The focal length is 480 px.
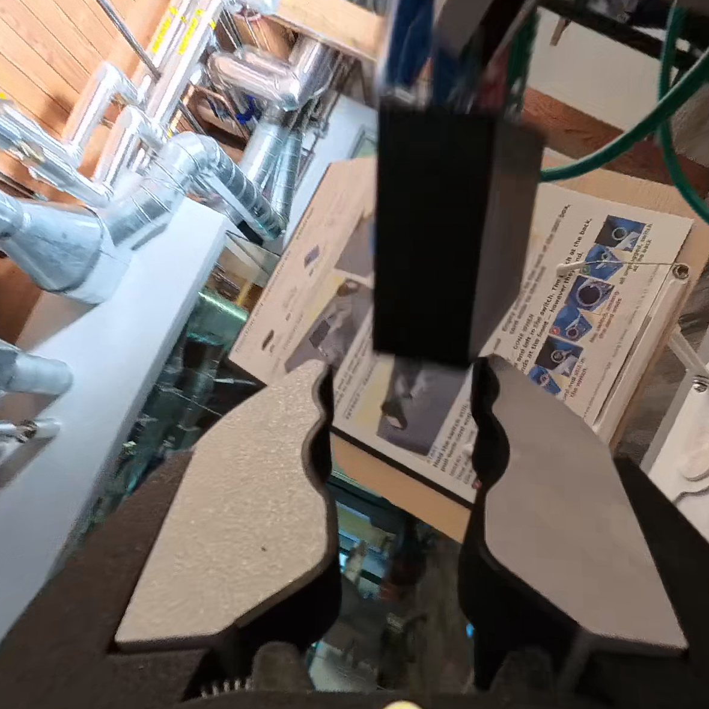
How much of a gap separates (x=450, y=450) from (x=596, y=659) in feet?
1.167

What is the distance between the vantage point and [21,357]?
8.594ft

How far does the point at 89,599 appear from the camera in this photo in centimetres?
6.7

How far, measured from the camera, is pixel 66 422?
9.586 feet

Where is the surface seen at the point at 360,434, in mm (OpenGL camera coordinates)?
(9, -76, -441)

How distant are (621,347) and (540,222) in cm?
13.4

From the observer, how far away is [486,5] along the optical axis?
8.3cm

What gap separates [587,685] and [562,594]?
11 millimetres

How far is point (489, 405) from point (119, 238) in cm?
304.8

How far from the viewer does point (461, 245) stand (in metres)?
0.099

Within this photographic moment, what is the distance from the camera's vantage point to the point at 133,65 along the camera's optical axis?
316.0 cm

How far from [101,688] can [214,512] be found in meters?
0.027

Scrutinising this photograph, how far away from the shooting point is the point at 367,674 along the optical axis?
4.594 m

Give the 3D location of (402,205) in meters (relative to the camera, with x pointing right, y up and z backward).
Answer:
(0.011, 0.030, -0.101)

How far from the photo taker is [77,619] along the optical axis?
0.065 metres

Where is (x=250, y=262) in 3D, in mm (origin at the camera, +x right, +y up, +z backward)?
(-673, 609, -3505)

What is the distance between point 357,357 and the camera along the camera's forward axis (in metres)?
0.469

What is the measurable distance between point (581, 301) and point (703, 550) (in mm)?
357
